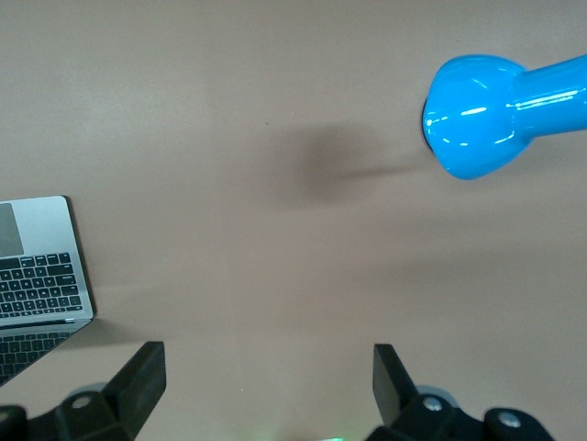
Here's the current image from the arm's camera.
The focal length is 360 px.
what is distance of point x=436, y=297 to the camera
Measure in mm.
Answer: Roughly 613 mm from the viewpoint.
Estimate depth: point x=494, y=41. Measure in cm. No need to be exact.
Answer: I'd say 53 cm.
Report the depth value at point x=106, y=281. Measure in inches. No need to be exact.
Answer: About 23 in from the camera.
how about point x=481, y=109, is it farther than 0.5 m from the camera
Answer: No
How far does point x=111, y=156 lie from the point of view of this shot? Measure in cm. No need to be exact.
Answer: Somewhere near 55 cm.
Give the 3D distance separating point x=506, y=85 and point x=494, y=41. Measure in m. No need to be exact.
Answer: Approximately 0.33 m.
